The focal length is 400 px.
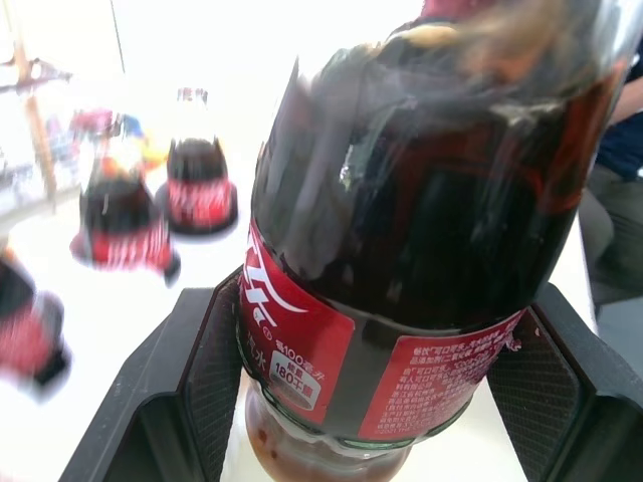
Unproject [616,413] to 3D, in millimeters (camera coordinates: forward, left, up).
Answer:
(57, -43, -25)

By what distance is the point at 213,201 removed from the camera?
1.044ft

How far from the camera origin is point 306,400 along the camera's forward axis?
0.07 metres

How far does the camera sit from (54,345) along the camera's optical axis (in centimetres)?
20.8

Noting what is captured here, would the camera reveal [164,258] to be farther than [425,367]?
Yes

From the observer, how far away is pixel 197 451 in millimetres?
65

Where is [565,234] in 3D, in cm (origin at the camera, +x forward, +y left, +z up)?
(6.0, -3.7, 0.1)

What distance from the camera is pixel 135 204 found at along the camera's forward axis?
0.25 meters

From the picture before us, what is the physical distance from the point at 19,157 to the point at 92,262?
0.26 meters

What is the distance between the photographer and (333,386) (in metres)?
0.06

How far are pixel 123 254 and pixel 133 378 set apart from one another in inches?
8.49

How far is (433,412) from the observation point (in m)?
0.07

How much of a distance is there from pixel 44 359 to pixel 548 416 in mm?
230

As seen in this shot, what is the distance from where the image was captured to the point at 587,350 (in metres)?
0.06

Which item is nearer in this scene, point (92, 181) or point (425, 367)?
point (425, 367)

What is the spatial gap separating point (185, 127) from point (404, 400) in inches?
11.68

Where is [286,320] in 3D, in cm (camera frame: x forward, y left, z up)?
(6.3, 0.5, -1.2)

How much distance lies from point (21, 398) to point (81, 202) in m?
0.12

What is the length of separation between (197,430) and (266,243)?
0.106ft

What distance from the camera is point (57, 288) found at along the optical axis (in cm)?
24.0

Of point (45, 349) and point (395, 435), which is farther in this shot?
point (45, 349)
